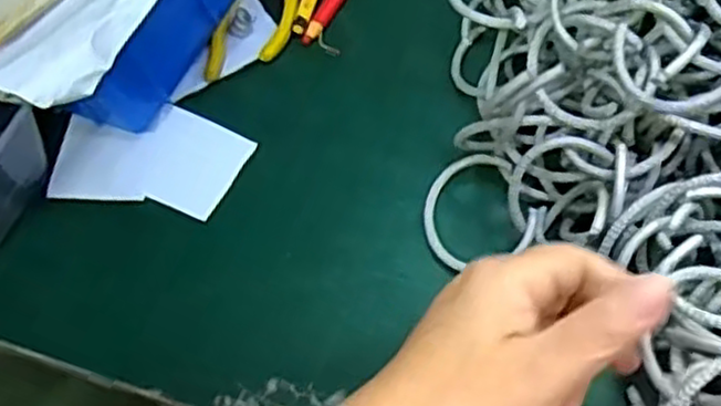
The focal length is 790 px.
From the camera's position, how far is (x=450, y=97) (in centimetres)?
43.3

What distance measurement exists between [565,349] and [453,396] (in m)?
0.04

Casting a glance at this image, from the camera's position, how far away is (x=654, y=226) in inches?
12.63

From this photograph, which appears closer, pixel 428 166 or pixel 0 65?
pixel 0 65

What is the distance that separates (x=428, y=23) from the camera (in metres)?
0.45

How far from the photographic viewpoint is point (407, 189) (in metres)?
0.41

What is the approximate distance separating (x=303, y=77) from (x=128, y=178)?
0.357 ft

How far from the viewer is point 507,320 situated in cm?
25.9

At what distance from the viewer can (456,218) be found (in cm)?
39.8

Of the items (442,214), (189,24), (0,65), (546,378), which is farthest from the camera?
(189,24)

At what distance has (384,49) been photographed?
0.45 metres

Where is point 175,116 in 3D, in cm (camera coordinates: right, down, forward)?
(-10.0, -4.7, 44.9)

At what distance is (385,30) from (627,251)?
0.680 feet

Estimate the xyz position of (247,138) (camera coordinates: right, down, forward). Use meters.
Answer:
(-0.060, -0.035, 0.439)

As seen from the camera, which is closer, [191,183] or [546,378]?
[546,378]

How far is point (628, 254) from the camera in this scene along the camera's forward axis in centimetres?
32.3

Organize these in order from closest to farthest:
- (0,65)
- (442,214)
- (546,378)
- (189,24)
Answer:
(546,378) → (0,65) → (442,214) → (189,24)

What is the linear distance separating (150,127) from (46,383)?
0.83 m

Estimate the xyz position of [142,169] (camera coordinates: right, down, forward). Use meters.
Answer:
(-0.115, -0.017, 0.439)

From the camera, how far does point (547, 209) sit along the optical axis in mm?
380

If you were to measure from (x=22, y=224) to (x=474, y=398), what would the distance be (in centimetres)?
31.2

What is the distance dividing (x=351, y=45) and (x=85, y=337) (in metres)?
0.23

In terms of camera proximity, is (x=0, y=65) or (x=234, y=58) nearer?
(x=0, y=65)
